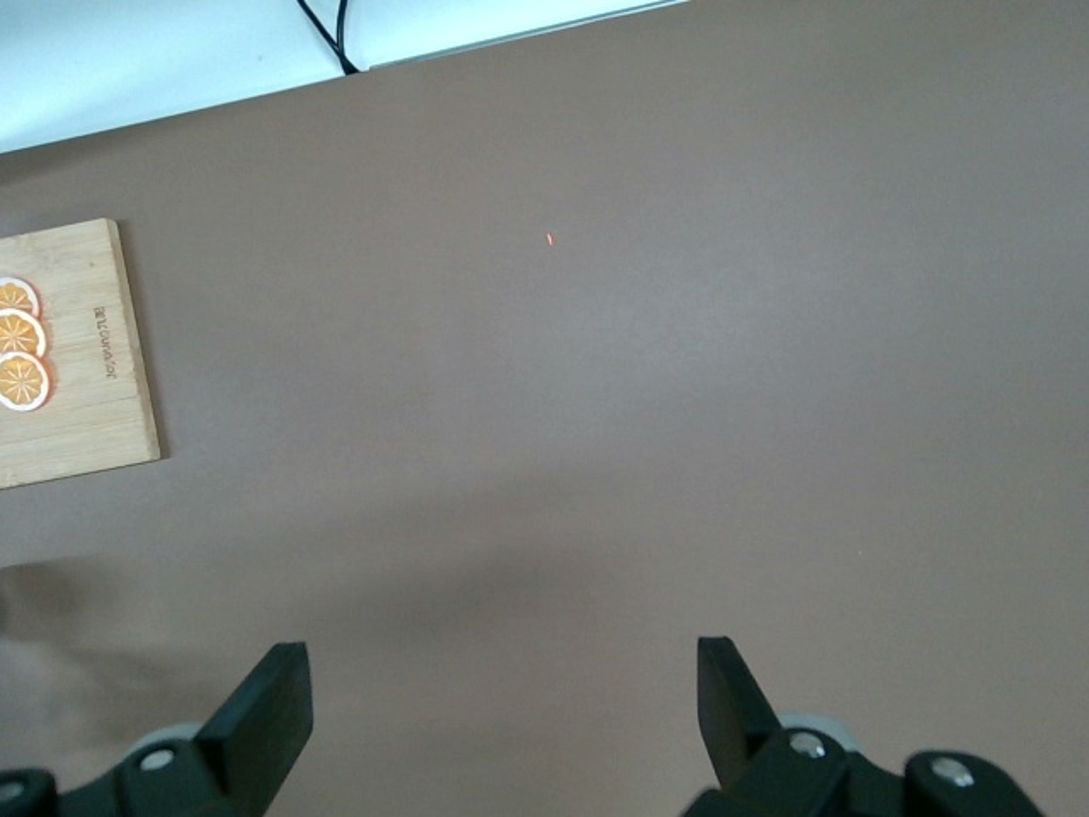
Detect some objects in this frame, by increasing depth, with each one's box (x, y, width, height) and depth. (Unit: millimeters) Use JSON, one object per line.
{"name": "orange slice", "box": [0, 308, 46, 49], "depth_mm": 625}
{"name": "orange slice", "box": [0, 277, 41, 41], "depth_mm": 626}
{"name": "orange slice", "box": [0, 352, 49, 60], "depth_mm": 627}
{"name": "wooden cutting board", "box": [0, 220, 160, 268], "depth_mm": 632}

